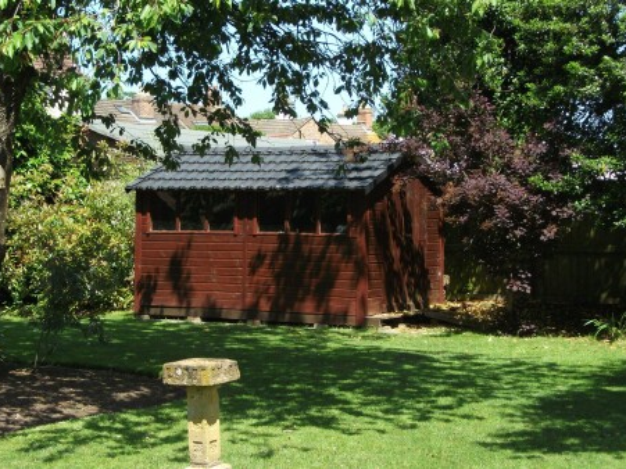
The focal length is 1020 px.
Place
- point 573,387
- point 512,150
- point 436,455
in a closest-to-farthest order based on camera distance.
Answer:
1. point 436,455
2. point 573,387
3. point 512,150

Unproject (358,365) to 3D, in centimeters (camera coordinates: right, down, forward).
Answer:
(61, 175, 1358)

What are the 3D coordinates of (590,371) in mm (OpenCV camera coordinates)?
(3626, 1787, 13377)

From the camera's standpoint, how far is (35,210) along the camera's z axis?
21319 mm

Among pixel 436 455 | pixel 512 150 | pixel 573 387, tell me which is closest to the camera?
pixel 436 455

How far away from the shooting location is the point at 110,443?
28.1ft

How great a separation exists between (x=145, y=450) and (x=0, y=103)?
444cm

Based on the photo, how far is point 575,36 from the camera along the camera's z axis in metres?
17.0

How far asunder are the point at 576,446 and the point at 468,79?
430 centimetres

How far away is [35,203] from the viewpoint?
21567 mm

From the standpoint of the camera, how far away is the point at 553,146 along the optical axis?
17.2 m

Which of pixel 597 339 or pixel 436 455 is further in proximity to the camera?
pixel 597 339

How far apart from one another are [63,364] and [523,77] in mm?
9463

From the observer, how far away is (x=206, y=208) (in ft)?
65.8

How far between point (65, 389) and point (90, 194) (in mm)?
11566

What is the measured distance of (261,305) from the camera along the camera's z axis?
19343 millimetres

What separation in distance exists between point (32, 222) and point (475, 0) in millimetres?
13728

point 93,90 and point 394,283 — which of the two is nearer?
point 93,90

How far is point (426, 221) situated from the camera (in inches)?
812

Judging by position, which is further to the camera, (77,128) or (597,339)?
(597,339)

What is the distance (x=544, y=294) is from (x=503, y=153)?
4.77 metres

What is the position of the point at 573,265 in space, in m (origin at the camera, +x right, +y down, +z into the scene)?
(5.25, 0.63, 20.60)

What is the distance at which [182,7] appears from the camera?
8518 mm
